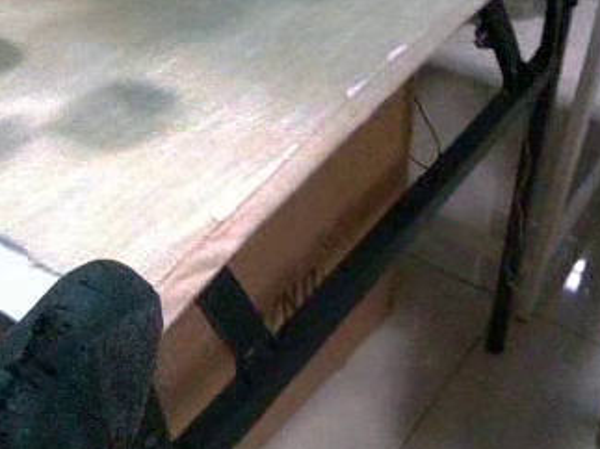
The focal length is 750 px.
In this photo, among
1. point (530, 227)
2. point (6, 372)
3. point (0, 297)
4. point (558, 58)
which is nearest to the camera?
point (6, 372)

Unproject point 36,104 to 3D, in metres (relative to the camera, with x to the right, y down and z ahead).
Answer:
(-0.111, -0.050, 0.329)

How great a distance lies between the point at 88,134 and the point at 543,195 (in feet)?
2.531

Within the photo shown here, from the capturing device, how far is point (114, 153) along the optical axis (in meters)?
0.301

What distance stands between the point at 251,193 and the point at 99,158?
64mm

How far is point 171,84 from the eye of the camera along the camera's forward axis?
333 millimetres

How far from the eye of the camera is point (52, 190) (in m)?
0.287

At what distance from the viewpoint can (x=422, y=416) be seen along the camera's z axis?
0.964 m

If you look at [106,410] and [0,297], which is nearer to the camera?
[106,410]

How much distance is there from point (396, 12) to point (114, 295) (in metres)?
0.317

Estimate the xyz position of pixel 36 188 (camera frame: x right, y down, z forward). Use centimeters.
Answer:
(-9.7, -1.3, 28.8)

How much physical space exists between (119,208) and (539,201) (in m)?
0.796

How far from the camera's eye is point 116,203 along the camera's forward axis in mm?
280

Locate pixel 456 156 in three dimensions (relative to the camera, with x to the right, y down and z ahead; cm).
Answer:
(14.4, -6.2, 69.0)

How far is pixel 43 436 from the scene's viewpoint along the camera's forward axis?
0.230ft

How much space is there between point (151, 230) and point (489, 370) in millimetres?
829

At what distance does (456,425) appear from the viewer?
950 mm

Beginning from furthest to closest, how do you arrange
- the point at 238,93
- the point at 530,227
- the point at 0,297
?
1. the point at 530,227
2. the point at 238,93
3. the point at 0,297

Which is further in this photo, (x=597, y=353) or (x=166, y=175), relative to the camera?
(x=597, y=353)

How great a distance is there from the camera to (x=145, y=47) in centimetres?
35.9

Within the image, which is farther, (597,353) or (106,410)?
(597,353)

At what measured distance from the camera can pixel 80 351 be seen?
0.251 feet

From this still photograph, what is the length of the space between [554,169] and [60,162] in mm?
755
